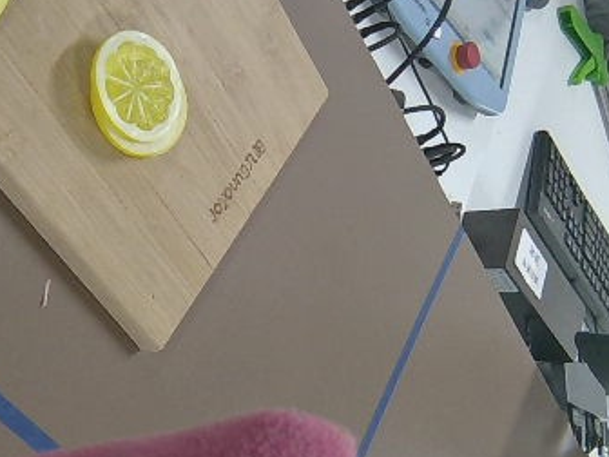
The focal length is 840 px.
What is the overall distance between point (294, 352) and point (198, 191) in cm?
15.1

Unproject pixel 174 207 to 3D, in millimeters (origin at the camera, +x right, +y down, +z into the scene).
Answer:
(-74, -12, 482)

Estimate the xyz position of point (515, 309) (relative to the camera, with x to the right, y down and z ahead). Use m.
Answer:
(0.245, 0.095, 1.000)

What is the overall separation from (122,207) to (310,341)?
204 millimetres

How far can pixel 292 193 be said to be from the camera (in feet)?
1.945

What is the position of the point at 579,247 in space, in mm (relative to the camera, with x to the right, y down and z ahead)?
(380, 27, 1204)

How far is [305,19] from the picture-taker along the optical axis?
24.04 inches

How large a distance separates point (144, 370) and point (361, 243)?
0.236 metres

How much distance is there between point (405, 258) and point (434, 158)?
0.178 metres

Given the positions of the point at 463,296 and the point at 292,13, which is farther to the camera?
the point at 463,296

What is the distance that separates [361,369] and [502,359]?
0.804 feet

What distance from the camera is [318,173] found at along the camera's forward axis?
61.6 cm

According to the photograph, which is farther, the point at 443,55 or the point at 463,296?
the point at 443,55

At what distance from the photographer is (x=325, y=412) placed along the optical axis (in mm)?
612

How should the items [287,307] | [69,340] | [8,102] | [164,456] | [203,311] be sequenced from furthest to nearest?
[287,307] > [203,311] > [69,340] > [8,102] > [164,456]

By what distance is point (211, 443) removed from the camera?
160 millimetres

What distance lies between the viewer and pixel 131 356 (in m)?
0.470

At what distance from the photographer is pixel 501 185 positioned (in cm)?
108.8

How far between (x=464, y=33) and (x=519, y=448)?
45.4 centimetres

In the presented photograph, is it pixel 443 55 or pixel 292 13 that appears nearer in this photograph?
pixel 292 13

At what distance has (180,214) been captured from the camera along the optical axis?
0.485 m

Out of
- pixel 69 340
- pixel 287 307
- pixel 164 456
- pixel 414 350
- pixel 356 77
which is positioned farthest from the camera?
pixel 414 350

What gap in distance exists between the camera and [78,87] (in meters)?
0.432
